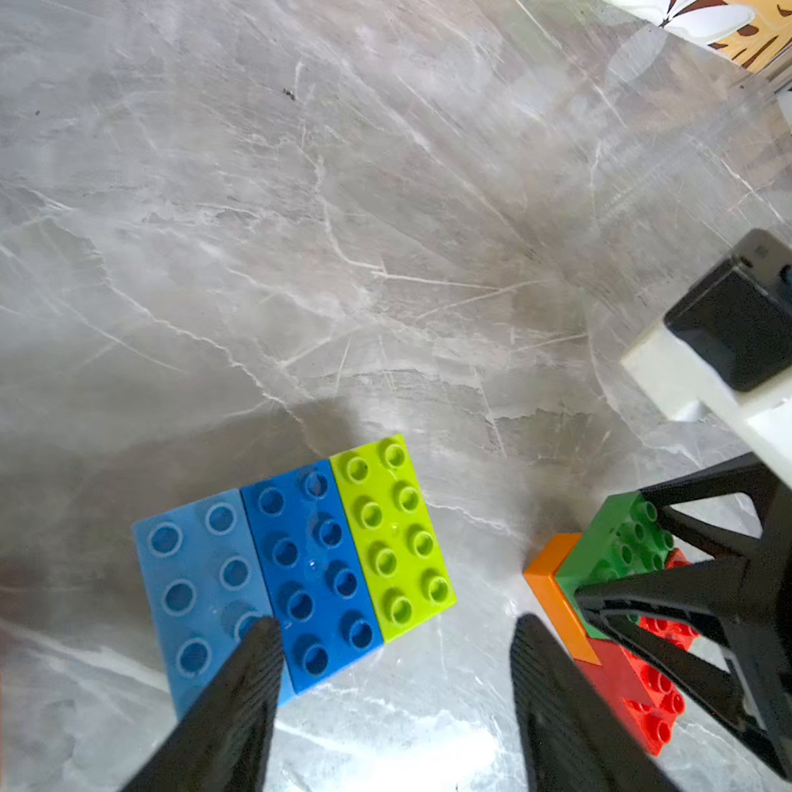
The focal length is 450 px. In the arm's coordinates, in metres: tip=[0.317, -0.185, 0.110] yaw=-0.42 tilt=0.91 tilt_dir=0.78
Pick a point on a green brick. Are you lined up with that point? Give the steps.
Green brick: pixel (388, 518)
Going straight down, the gripper lands at: (321, 617)
Offset right in the image: about 0.024 m
Offset up in the image: about 0.030 m
Image right, in the arm's axes = (cos(yaw), sin(yaw)) = (cos(-0.42), sin(-0.42)) = (0.913, -0.408)
Image up, in the arm's axes = (-sin(yaw), cos(yaw)) = (0.408, 0.913)
Move = offset right * image right + offset up * image up = 0.024 * (0.913, -0.408) + 0.030 * (0.408, 0.913) = (0.034, 0.018) m
Goal = tip + move = (0.317, -0.185) + (0.034, 0.018) = (0.351, -0.167) m
Distance to move = sqrt(0.034^2 + 0.018^2) = 0.038 m
Lined up (within 0.02 m)? 0.038 >= 0.02, so no
